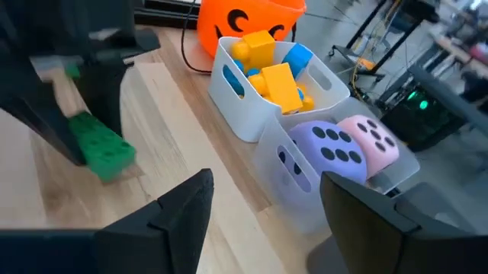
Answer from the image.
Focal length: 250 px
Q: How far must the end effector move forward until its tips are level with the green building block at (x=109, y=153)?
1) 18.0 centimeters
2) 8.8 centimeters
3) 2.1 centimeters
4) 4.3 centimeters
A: 2
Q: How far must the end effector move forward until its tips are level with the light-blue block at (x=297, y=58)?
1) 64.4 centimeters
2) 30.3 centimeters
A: 2
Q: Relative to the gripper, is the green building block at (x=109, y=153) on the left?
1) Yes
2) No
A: 1
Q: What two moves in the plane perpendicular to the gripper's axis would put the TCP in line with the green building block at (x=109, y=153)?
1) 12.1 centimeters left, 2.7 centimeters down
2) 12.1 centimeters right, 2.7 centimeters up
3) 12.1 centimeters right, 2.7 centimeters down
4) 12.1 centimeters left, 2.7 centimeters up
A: 1
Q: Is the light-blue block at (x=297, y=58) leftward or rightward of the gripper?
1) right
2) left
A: 1
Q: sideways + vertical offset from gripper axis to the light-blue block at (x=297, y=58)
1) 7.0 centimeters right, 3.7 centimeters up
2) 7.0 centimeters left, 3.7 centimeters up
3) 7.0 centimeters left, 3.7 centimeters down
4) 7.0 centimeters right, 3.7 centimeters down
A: 1
